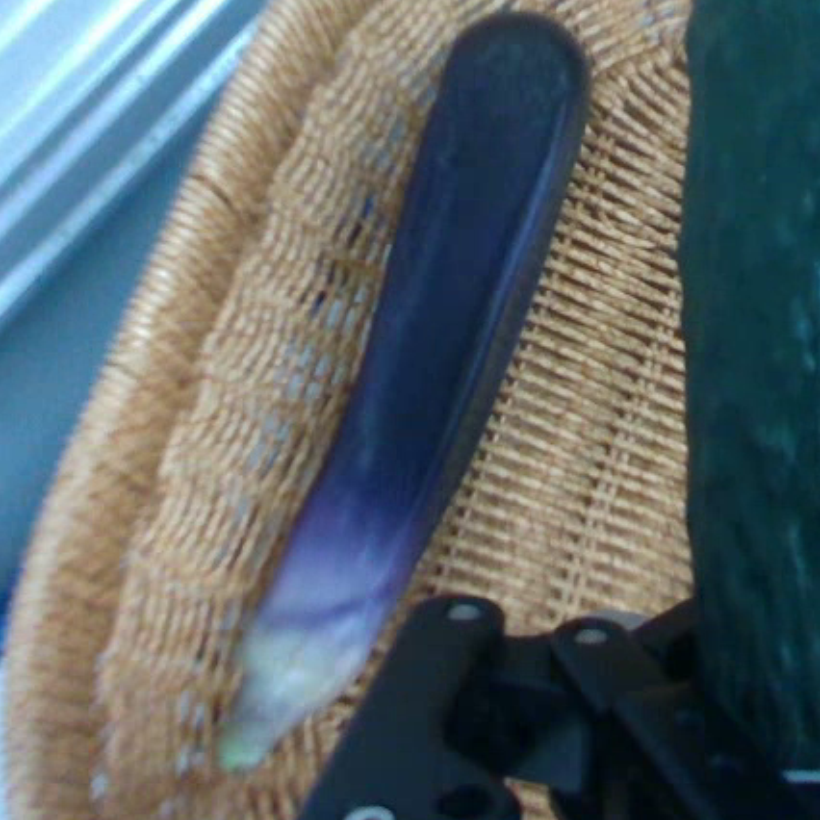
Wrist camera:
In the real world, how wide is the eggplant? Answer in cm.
3.3 centimeters

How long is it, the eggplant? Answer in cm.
17.9 centimeters

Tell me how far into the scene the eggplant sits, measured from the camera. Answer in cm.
27.9 centimeters

